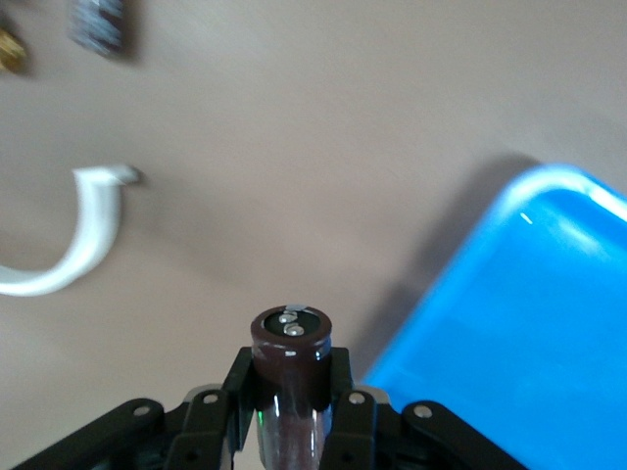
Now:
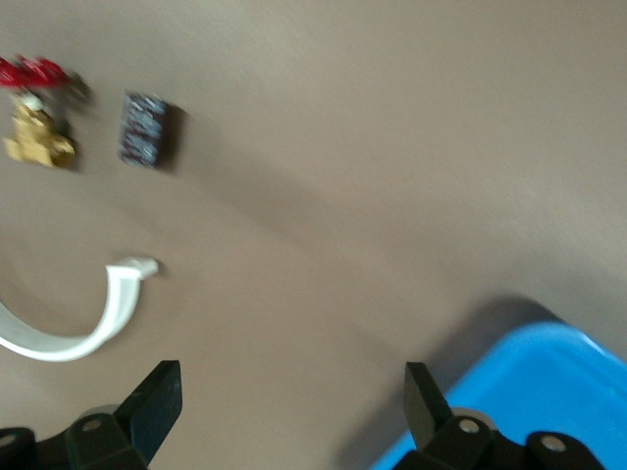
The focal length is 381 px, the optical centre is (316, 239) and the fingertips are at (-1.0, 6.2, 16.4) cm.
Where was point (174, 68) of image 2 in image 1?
out of view
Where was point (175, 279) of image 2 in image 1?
[155, 186]
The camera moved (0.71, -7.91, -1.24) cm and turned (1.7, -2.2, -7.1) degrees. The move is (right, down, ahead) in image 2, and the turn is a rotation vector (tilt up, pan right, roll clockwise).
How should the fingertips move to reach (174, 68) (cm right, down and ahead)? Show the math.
Same point in image 1: out of view, so can't triangulate
Depth by eye ≈ 26.7 cm
Right of the camera = (x − centre x) × depth / focal length = (174 − 316) × 26.7 / 381 = -10.0 cm
Down from the camera = (y − centre y) × depth / focal length = (68 − 239) × 26.7 / 381 = -12.0 cm
From the fingertips = (right, down, depth) − fingertips = (-10.0, -12.0, 26.7) − (-1.0, 6.2, 16.4) = (-9.0, -18.2, 10.3) cm
Would closing now pinch that exact spot? no
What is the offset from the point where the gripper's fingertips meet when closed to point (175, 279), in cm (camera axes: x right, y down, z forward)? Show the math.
Same point in image 1: (155, 186)
Lens distortion: small
With the camera's turn undone = (155, 186) rotated by (-1.7, 2.2, 7.1) degrees = (179, 180)
Shift in y = 180 − 279 = -99 px
Pixels from centre = 180 − 239 = -59 px
Depth = (focal length × move down − pixels from centre × move ahead) / shift = (381 × (-7.91) − (-59) × (-1.24)) / (-99) = (-3013.71 − 73.16) / (-99) = -3086.87 / (-99) = 31.2 cm
Right of the camera = (x − centre x) × depth / focal length = (175 − 316) × 31.2 / 381 = -11.5 cm
Down from the camera = (y − centre y) × depth / focal length = (279 − 239) × 31.2 / 381 = 3.3 cm
From the fingertips = (right, down, depth) − fingertips = (-11.5, 3.3, 31.2) − (-1.0, 6.2, 16.4) = (-10.5, -2.9, 14.8) cm
Would closing now pinch that exact spot? no
